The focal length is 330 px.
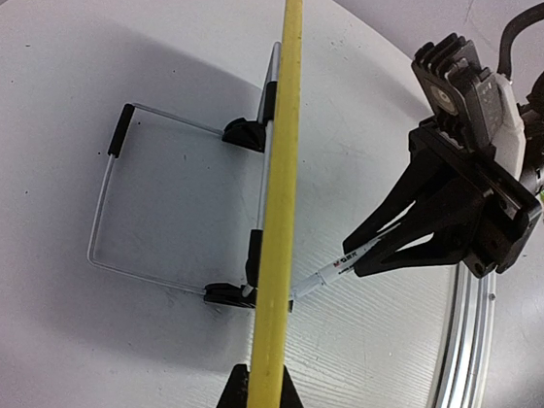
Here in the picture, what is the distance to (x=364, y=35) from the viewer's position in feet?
1.807

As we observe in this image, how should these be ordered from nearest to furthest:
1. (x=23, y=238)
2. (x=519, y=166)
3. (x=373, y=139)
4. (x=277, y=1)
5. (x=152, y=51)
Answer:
(x=519, y=166) < (x=23, y=238) < (x=152, y=51) < (x=373, y=139) < (x=277, y=1)

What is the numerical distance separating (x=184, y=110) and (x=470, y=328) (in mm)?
442

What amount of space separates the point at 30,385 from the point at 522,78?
0.953 metres

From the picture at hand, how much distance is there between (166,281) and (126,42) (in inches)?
10.60

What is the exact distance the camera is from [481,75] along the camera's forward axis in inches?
4.45

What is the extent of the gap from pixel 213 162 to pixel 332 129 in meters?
0.168

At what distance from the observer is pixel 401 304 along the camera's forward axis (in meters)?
0.343

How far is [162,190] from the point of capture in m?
0.277

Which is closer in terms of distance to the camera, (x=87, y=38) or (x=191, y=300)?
(x=191, y=300)

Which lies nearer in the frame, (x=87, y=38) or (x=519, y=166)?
(x=519, y=166)

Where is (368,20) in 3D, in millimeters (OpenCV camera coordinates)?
(205, -385, 605)

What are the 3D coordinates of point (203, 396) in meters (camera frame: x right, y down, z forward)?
(-0.053, 0.151, 0.226)

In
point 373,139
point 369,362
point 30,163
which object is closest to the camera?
point 30,163

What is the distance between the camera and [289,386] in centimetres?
7.8

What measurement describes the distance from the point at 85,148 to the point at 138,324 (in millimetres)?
159

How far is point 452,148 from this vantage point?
185 mm

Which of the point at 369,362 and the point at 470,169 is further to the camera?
the point at 369,362

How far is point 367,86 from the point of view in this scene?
1.564 feet

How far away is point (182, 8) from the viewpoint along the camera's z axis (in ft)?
1.247

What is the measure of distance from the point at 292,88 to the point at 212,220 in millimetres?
224

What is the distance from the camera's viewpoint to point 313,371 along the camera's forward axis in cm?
27.1

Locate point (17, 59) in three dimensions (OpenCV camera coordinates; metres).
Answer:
(-0.270, -0.155, 0.256)
